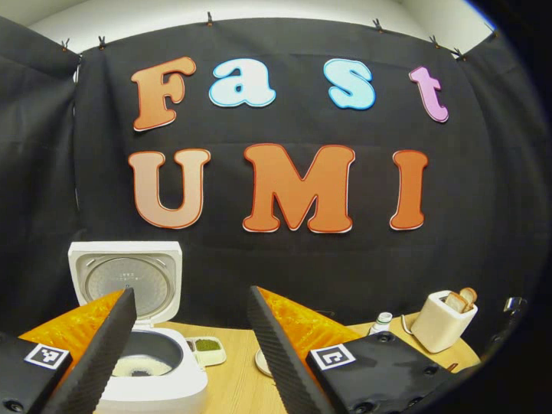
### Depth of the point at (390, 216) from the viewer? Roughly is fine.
I'd say 0.75 m.

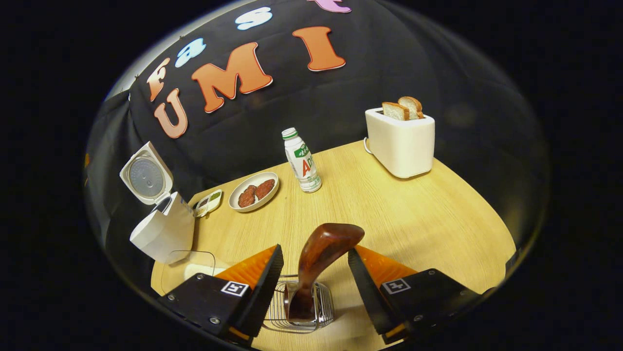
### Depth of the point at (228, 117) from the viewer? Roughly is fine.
I'd say 0.58 m.

